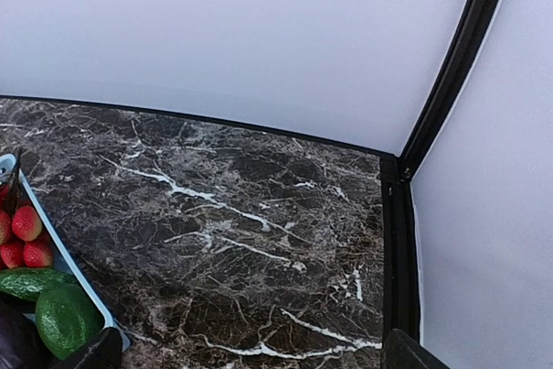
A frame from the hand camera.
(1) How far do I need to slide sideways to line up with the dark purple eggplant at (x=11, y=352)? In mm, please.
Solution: Estimate: 213 millimeters left.
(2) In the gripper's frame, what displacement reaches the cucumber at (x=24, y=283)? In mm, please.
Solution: Move 243 millimeters left, 113 millimeters down and 132 millimeters forward.
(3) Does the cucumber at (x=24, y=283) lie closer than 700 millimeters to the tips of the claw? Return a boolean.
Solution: True
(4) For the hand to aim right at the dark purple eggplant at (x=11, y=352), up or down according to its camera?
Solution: Looks like down.
